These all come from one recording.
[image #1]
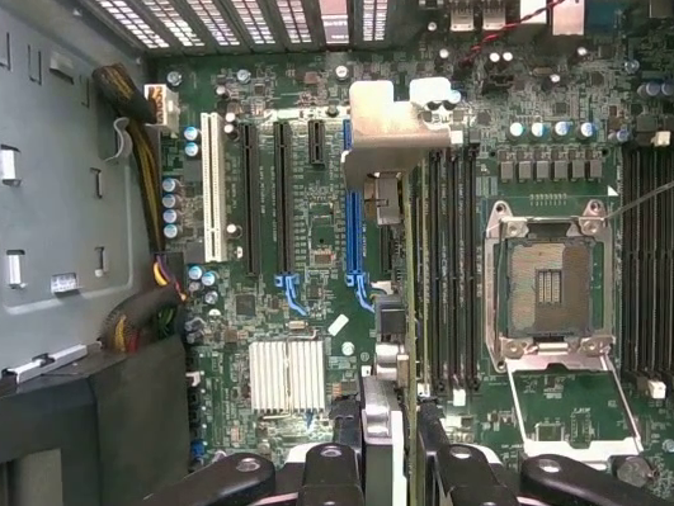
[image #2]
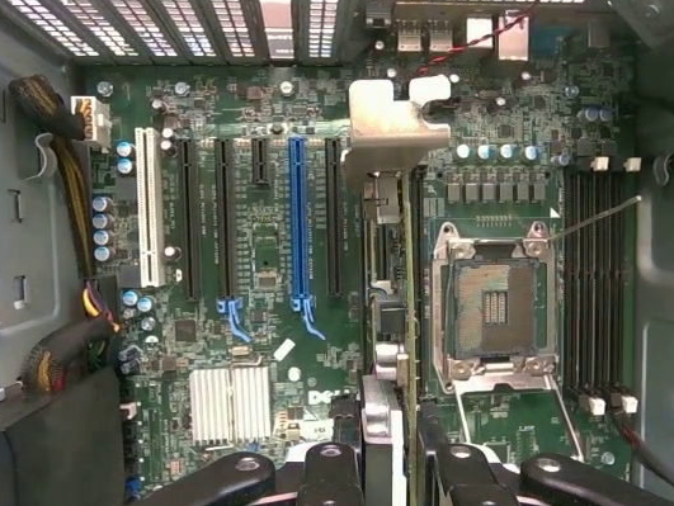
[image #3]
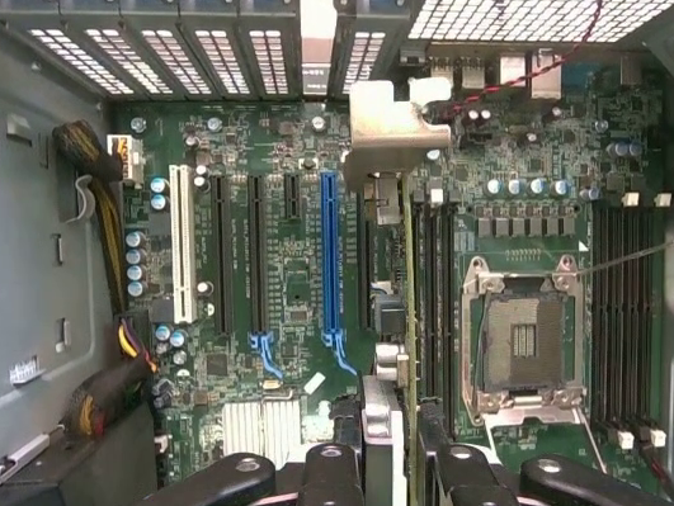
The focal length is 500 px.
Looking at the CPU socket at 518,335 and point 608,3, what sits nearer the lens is point 608,3.
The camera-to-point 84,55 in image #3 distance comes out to 21.2 cm.
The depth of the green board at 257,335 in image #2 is 29.0 cm.
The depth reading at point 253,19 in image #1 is 25.6 cm.
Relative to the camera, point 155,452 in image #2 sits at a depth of 28.8 cm.
